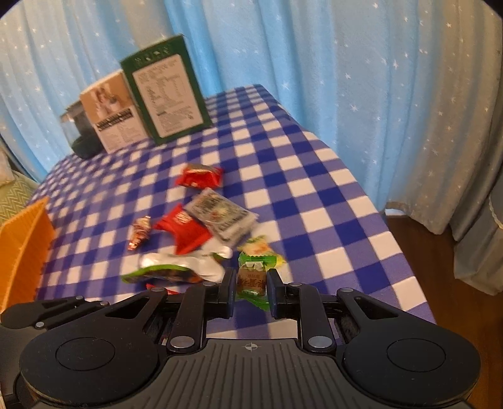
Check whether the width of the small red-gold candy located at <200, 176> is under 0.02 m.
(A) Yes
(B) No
(B) No
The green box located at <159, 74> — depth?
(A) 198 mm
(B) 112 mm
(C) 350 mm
(C) 350 mm
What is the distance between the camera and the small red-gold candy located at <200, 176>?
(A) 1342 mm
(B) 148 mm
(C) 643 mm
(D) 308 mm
(D) 308 mm
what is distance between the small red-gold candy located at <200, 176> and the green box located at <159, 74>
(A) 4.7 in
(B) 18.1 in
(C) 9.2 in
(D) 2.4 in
(C) 9.2 in
